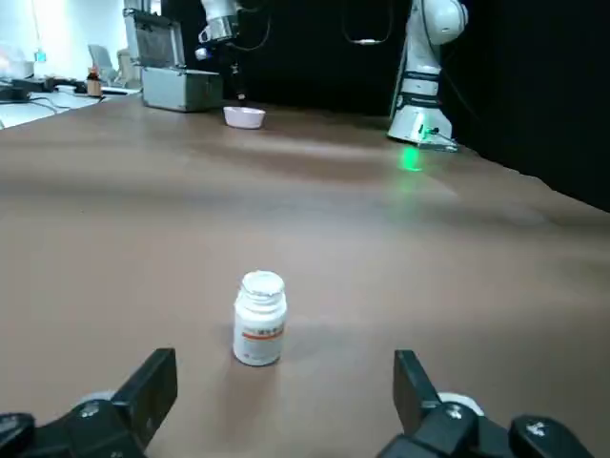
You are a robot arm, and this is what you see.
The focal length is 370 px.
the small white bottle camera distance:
228 mm
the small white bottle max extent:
61 mm
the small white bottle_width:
31 mm
